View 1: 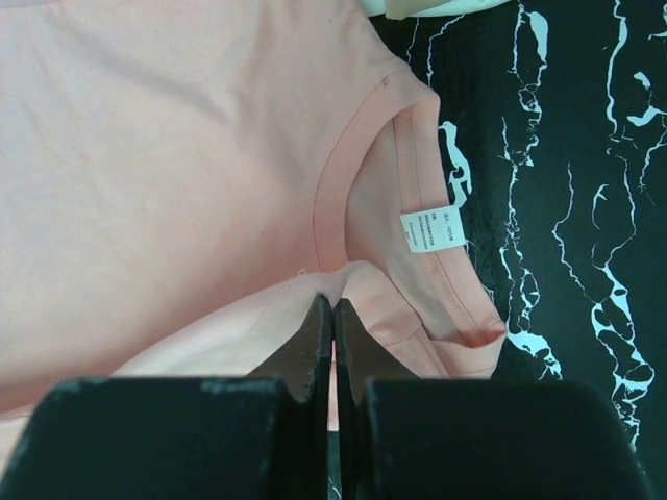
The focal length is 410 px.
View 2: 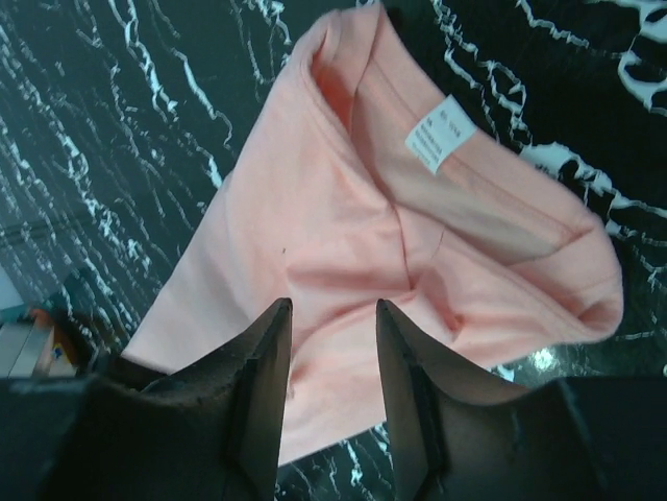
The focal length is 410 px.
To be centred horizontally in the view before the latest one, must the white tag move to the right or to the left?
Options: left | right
left
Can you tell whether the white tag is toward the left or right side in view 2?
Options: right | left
right
